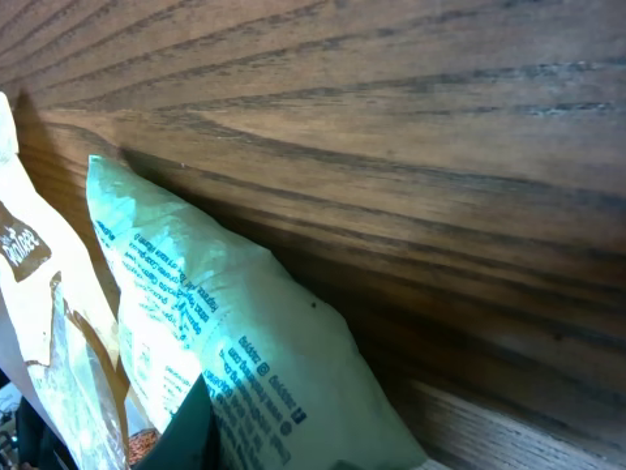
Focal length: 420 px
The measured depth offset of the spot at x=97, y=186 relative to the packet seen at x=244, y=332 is four centimetres.
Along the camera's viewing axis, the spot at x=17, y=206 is eighteen centimetres out.
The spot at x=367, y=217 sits eight centimetres from the camera.
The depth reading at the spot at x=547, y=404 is eight centimetres.
